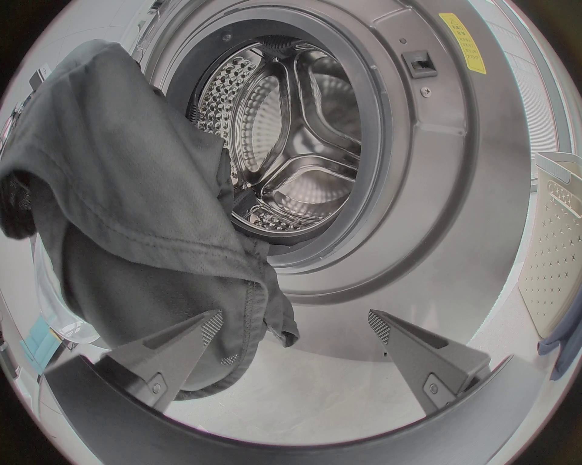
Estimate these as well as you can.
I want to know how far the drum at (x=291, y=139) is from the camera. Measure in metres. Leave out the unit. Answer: 0.380
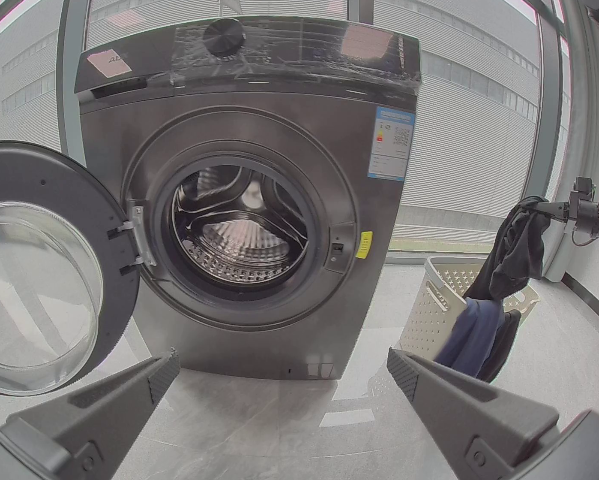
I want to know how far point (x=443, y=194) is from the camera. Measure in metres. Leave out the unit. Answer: 1.218
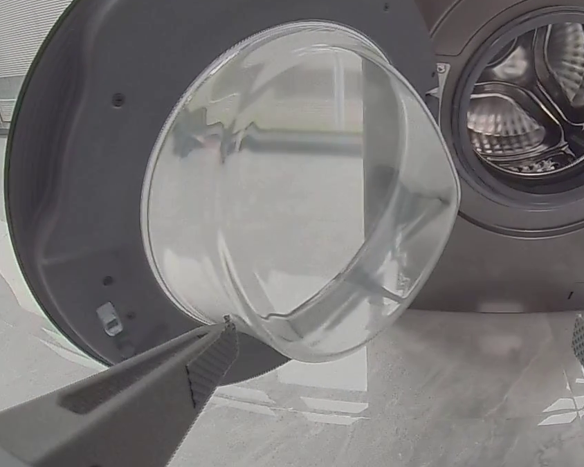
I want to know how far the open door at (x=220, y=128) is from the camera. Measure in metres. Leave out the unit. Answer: 0.245
